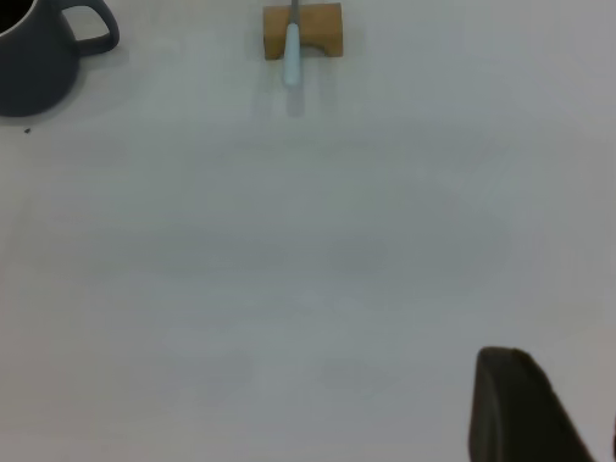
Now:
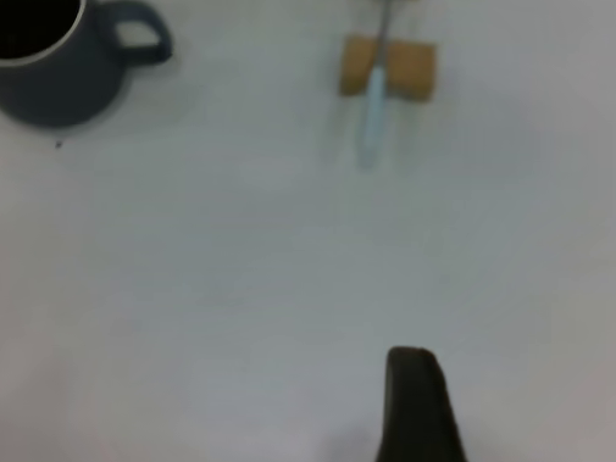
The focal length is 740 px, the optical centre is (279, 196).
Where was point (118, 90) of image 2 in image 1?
[75, 79]
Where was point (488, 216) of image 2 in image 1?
[405, 134]
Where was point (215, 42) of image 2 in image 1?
[155, 33]
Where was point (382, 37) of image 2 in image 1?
[294, 6]
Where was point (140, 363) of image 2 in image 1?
[118, 291]
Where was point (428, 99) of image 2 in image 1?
[340, 53]
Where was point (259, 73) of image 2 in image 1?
[195, 52]
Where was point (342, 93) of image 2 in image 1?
[266, 58]
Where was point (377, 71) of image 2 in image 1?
[292, 26]
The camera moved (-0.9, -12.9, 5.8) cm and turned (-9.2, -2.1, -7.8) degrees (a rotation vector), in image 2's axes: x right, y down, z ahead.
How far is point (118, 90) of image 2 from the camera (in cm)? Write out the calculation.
In image 1: (75, 79)
Lens distortion: small
With the camera's turn undone = (75, 79) rotated by (9.2, 2.1, 7.8) degrees = (122, -71)
Shift in y = -71 − 90 = -161 px
Pixels from centre = -71 − 196 = -267 px
Depth = (focal length × move down − pixels from centre × move ahead) ÷ shift = (740 × (-12.9) − (-267) × 5.8) ÷ (-161) = (-9546 − (-1548.6)) ÷ (-161) = -7997.4 ÷ (-161) = 49.7 cm
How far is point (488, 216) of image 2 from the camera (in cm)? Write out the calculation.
In image 1: (405, 134)
Lens distortion: small
With the camera's turn undone = (405, 134) rotated by (9.2, 2.1, 7.8) degrees = (452, 32)
Shift in y = 32 − 216 = -184 px
Pixels from centre = 32 − 196 = -164 px
Depth = (focal length × move down − pixels from centre × move ahead) ÷ shift = (740 × (-12.9) − (-164) × 5.8) ÷ (-184) = (-9546 − (-951.2)) ÷ (-184) = -8594.8 ÷ (-184) = 46.7 cm
